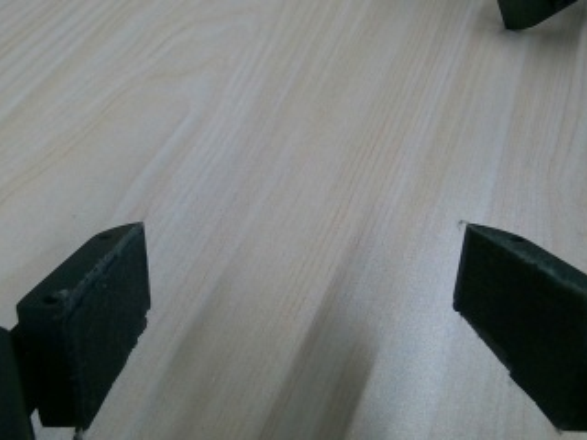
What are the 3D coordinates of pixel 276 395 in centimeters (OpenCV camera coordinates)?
(-0.5, 5.3, 12.0)

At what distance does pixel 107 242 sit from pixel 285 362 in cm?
6.9

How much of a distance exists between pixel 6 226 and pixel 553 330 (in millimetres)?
156

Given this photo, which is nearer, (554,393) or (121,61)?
(554,393)

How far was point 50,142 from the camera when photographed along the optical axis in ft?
0.48

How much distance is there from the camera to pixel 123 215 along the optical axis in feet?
0.45

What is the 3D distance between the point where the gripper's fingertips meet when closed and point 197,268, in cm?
4.1

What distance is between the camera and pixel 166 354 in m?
0.12

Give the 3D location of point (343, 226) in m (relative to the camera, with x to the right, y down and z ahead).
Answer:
(0.018, 0.002, 0.148)

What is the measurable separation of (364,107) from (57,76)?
0.426 feet

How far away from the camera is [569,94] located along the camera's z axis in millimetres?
193

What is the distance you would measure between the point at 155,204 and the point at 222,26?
97mm

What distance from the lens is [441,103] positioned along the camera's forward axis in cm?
18.1

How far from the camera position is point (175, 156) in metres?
0.15

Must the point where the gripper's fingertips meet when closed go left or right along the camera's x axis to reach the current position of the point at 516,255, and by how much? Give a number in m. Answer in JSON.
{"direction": "right", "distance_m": 0.041}

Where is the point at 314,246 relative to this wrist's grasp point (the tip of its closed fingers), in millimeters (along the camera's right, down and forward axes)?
(5, 2, 29)

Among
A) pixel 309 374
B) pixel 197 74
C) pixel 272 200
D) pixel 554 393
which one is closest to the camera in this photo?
pixel 554 393

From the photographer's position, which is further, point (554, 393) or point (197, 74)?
point (197, 74)

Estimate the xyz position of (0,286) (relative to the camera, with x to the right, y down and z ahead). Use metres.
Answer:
(-0.094, 0.022, 0.121)

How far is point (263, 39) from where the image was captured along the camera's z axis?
184 millimetres

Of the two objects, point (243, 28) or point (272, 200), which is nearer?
point (272, 200)

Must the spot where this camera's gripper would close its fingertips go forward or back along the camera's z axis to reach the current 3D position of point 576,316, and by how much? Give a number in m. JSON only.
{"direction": "back", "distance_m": 0.046}

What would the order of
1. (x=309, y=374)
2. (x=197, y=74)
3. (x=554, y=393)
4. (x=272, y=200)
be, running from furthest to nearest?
(x=197, y=74) → (x=272, y=200) → (x=309, y=374) → (x=554, y=393)

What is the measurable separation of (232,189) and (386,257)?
61 mm

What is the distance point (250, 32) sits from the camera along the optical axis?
0.18 metres

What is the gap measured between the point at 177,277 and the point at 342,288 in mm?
56

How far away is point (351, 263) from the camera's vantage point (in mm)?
142
